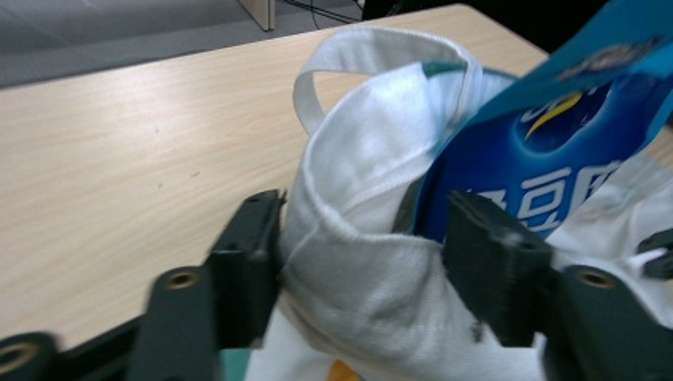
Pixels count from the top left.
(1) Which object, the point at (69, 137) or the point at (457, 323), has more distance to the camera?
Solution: point at (69, 137)
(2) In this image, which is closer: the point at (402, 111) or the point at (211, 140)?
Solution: point at (402, 111)
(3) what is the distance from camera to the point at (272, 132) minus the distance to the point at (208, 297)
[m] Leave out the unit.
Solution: 0.326
